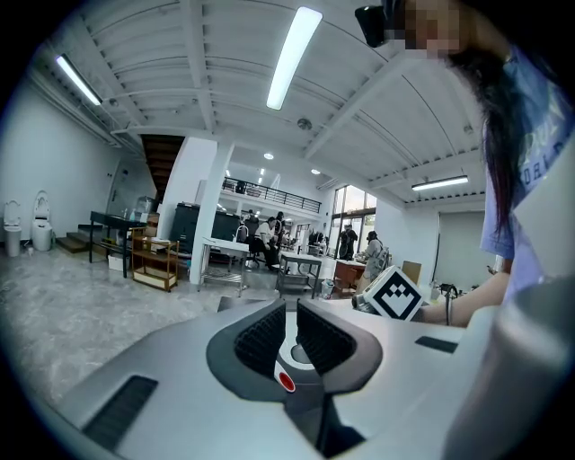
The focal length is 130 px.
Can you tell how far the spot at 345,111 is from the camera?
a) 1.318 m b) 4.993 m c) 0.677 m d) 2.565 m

a) 1.318 m

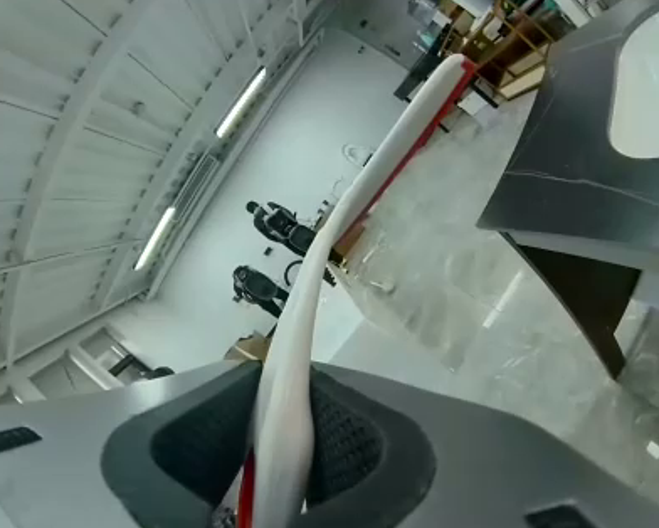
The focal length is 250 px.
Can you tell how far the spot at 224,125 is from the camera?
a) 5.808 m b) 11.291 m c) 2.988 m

c) 2.988 m

